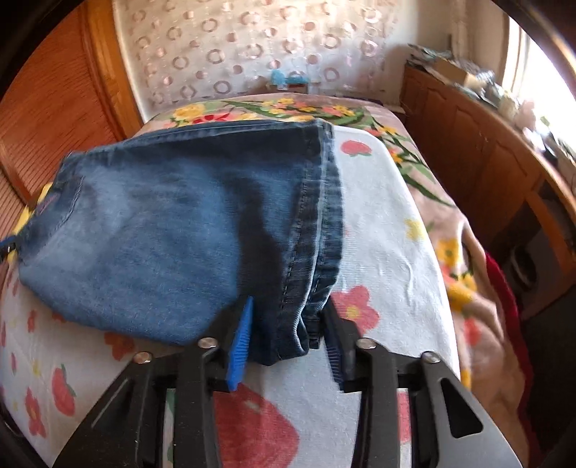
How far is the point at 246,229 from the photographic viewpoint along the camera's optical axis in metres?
0.13

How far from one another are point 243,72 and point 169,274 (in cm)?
205.7

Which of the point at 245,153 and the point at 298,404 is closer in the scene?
the point at 298,404

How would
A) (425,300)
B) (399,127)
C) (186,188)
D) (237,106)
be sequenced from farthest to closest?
1. (237,106)
2. (399,127)
3. (186,188)
4. (425,300)

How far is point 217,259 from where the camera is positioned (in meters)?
0.12

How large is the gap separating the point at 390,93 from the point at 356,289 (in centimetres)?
218.8

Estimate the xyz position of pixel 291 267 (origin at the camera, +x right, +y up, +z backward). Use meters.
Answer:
(0.002, -0.010, -0.111)

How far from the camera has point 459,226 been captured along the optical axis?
41.6cm

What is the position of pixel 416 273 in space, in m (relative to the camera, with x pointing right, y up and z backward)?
(0.078, -0.016, -0.122)

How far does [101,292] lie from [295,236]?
0.12 m

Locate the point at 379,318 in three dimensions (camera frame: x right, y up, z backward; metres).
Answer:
(0.048, -0.038, -0.110)

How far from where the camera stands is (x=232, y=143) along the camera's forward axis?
6.75 inches

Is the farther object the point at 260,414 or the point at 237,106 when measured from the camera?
the point at 237,106

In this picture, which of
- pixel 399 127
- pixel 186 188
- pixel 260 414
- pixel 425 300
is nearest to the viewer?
pixel 260 414

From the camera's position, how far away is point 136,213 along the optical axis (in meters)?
0.14

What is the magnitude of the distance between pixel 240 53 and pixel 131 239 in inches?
79.50

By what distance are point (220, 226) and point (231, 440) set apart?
118mm

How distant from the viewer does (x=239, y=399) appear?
9.0 centimetres

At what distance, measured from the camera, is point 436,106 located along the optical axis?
3.404ft

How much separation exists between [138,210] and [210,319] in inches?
4.15

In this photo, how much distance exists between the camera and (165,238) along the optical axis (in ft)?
0.42

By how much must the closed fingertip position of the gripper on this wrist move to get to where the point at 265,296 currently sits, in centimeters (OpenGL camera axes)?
(-1.2, 1.3, 2.2)

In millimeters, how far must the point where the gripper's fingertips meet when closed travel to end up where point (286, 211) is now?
57

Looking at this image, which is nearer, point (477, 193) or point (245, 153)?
point (245, 153)

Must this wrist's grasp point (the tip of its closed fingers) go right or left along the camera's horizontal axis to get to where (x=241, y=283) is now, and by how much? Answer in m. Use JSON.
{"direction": "left", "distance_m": 0.024}

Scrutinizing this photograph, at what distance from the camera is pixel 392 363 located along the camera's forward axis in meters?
0.06

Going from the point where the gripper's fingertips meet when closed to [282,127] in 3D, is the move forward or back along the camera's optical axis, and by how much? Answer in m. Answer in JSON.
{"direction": "forward", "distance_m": 0.041}
